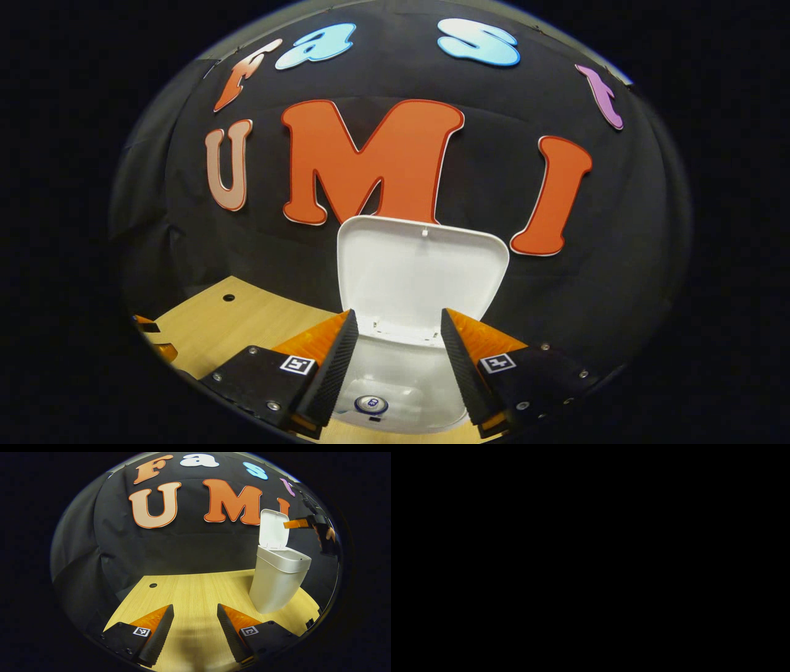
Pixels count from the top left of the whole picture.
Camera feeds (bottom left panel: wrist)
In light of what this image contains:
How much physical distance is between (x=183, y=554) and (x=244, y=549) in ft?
1.22

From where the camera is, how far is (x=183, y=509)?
0.41 metres

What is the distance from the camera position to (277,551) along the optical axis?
327mm

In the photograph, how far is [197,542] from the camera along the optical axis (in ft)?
1.69

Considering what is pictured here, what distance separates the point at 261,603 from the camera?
29.1cm

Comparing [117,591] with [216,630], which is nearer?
[216,630]

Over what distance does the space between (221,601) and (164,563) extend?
1.336 feet

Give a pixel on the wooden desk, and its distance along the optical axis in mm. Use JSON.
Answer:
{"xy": [195, 592], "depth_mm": 491}

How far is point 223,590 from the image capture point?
1.597 feet

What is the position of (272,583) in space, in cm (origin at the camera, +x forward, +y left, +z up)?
(24.1, -25.5, -7.1)

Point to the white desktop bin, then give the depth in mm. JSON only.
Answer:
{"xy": [276, 583], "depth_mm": 223}

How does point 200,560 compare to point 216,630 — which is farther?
point 200,560

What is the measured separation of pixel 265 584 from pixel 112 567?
796 mm

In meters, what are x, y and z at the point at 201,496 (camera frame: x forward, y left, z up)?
(0.378, -0.034, 0.387)

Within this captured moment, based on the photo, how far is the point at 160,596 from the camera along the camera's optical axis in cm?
46.9

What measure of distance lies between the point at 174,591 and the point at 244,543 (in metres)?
0.52

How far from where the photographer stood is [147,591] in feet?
1.67

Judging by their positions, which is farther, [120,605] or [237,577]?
[237,577]

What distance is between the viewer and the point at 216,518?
1.457ft
